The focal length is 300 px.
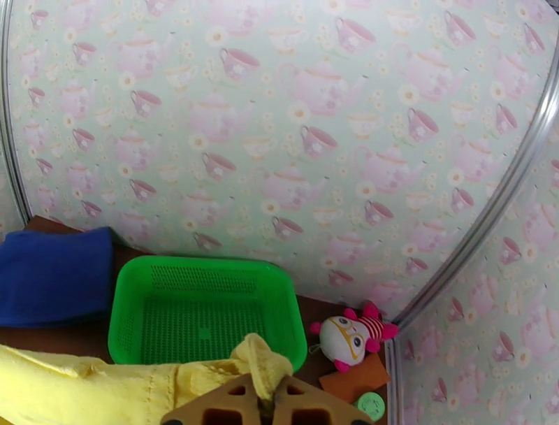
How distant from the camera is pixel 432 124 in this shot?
1.377ft

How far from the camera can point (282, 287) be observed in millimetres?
627

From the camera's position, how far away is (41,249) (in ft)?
1.721

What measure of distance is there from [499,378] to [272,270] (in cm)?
53.9

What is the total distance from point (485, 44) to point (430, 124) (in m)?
0.195

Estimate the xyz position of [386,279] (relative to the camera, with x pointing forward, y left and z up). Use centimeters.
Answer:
(67.7, -27.2, -11.8)

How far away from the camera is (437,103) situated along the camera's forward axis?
393mm

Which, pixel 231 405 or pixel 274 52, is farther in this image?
pixel 274 52

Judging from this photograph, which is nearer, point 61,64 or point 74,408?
point 74,408

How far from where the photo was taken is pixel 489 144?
413 millimetres

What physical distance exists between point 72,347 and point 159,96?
53.0cm

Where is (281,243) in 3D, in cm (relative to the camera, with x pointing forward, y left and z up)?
(64.5, -1.4, -2.6)

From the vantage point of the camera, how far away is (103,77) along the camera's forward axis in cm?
42.9

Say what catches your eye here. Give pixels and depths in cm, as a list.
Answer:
- small stuffed toy (345, 335): 59.1 cm
- green basket (203, 315): 61.8 cm

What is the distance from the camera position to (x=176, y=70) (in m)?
0.419

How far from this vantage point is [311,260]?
0.667 meters

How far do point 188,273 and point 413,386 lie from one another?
602mm

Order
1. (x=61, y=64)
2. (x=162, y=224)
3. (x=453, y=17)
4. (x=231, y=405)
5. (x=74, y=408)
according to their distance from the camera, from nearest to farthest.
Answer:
1. (x=231, y=405)
2. (x=74, y=408)
3. (x=453, y=17)
4. (x=61, y=64)
5. (x=162, y=224)
